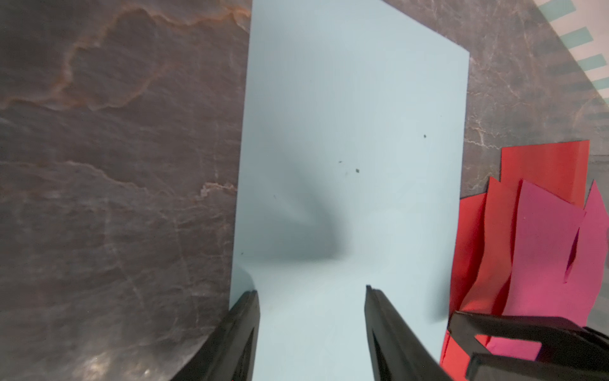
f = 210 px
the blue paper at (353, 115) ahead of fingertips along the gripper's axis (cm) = 5.3
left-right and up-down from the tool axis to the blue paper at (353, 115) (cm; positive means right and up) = 2.4, 6.8
